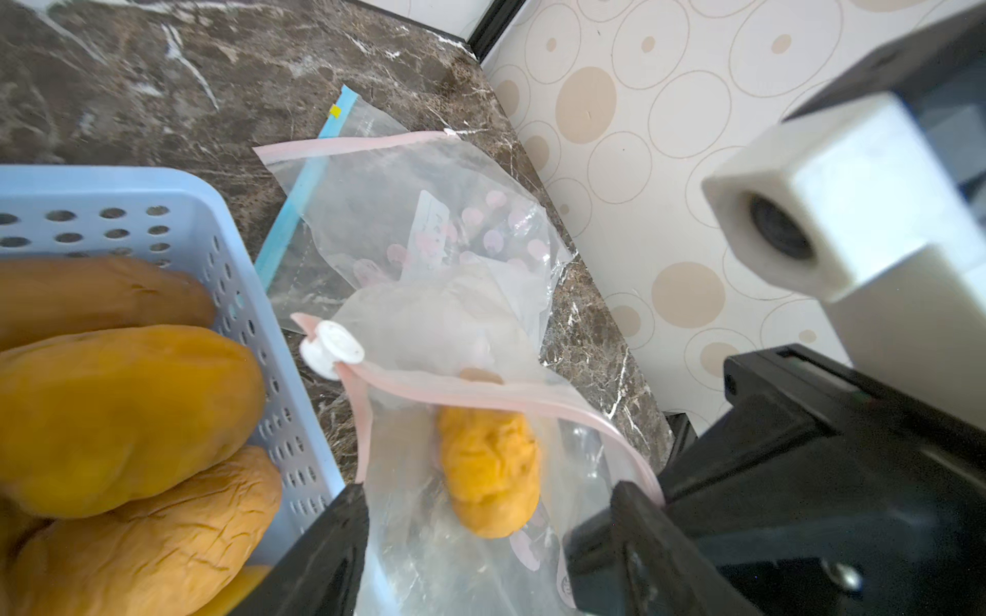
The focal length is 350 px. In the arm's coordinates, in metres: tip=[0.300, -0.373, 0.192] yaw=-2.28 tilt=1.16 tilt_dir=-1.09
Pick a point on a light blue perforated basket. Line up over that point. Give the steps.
Light blue perforated basket: pixel (152, 214)
Going straight down, the gripper lands at: (304, 520)
Gap right in the picture ≈ -0.115 m
Gap up in the picture ≈ 0.114 m
Picture right, in the arm's axes = (cos(yaw), sin(yaw)) = (cos(-2.28), sin(-2.28)) = (-0.651, -0.759)
Picture up, in the arm's axes = (-sin(yaw), cos(yaw)) = (0.759, -0.651)
Move = gap right × picture right + gap up × picture up = -0.115 × (-0.651, -0.759) + 0.114 × (0.759, -0.651) = (0.161, 0.013) m
Goal = tip + move = (0.300, -0.373) + (0.161, 0.013) = (0.461, -0.360) m
Distance to move = √(0.161² + 0.013²) = 0.162 m
Lined up already (within 0.02 m)? 0.162 ≥ 0.02, so no
